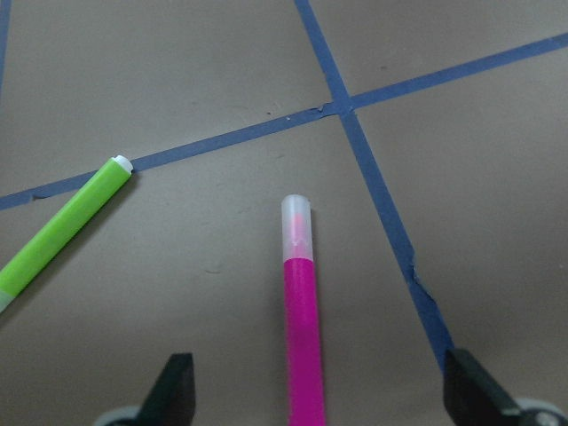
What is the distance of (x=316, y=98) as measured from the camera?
25.9 centimetres

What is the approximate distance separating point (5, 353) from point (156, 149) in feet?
0.459

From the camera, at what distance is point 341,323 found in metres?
0.197

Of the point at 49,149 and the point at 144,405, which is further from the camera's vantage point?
the point at 49,149

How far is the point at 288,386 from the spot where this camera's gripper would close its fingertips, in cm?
3.3

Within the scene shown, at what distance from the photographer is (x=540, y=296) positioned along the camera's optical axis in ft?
0.620

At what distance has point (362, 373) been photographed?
7.33 inches

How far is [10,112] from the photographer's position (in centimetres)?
29.7

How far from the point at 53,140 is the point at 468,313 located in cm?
27.6

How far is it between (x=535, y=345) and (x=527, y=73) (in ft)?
0.520

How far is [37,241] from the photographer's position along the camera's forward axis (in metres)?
0.227

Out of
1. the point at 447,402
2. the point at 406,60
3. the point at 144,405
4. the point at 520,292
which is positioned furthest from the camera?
the point at 406,60

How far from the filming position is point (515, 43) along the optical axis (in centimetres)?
25.5

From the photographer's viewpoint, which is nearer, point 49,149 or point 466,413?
point 466,413

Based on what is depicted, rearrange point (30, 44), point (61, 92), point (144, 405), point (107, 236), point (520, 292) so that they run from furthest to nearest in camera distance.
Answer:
point (30, 44), point (61, 92), point (107, 236), point (520, 292), point (144, 405)

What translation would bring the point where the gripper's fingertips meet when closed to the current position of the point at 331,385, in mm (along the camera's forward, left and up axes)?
(26, -8, -20)

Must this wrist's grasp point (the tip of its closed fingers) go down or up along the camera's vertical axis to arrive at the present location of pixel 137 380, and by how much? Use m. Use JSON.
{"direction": "down", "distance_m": 0.023}

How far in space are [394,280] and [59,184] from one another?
212 mm

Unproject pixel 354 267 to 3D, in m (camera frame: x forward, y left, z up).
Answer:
(0.208, -0.033, -0.029)

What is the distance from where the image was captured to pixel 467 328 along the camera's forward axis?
0.616 ft

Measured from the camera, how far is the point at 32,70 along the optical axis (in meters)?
0.314

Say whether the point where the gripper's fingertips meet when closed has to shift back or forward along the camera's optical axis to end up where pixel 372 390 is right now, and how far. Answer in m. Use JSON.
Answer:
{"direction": "forward", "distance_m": 0.023}

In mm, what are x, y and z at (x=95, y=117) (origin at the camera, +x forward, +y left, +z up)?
(282, 133, 64)

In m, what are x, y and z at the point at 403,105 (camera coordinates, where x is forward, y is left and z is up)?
(0.247, -0.069, 0.063)

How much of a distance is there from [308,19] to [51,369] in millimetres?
269

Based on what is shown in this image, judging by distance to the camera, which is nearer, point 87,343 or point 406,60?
point 87,343

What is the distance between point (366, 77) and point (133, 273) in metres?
0.183
